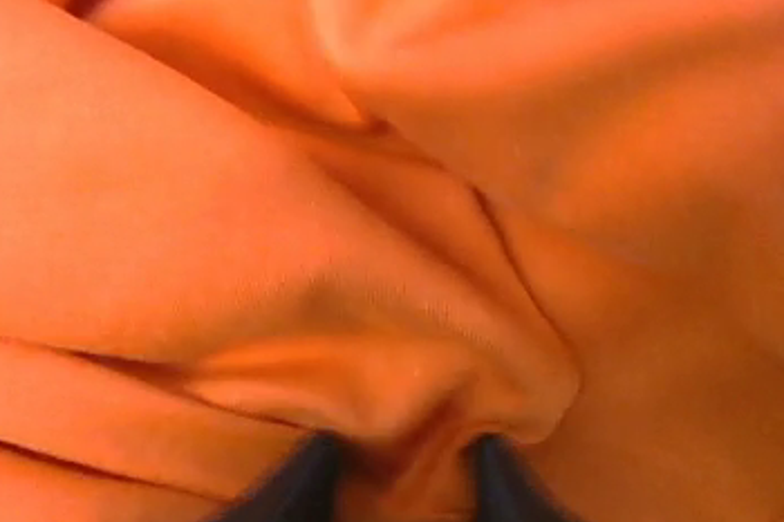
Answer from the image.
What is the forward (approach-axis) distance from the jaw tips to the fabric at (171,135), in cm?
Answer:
1.6 cm.
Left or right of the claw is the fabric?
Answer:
Left.
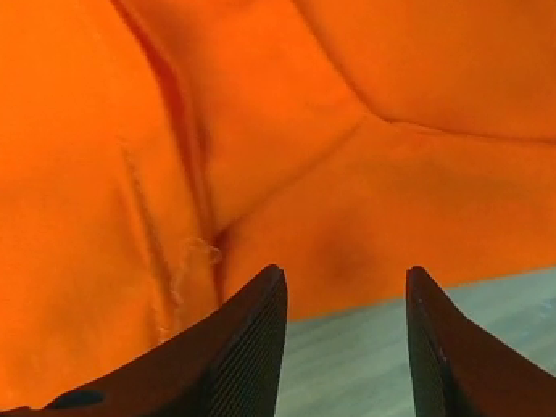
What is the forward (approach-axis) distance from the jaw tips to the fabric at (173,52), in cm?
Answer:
5.0 cm.
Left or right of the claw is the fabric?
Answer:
Left.
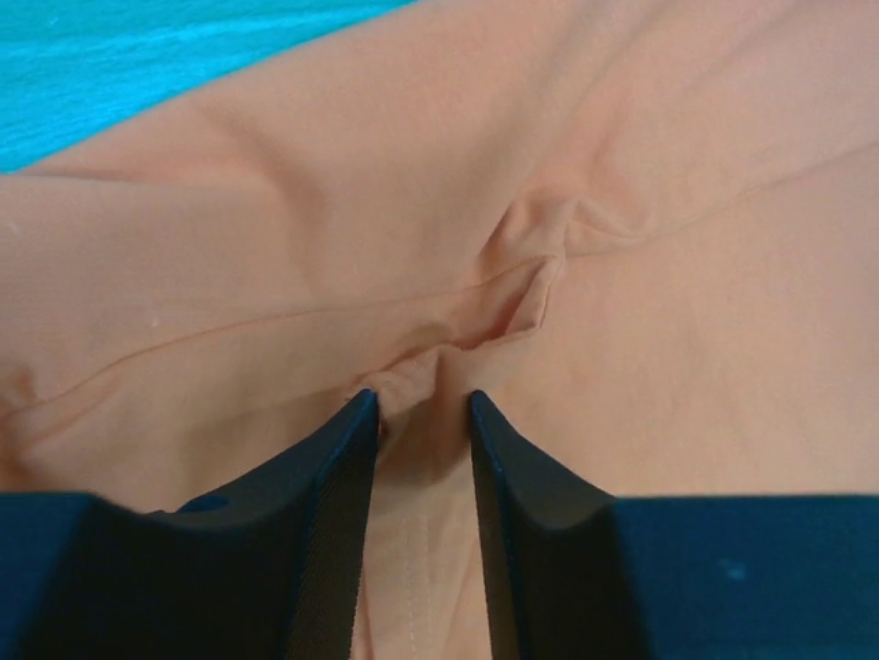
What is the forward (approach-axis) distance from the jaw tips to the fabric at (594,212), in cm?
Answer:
5.4 cm.
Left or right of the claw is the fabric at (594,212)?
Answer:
Right.
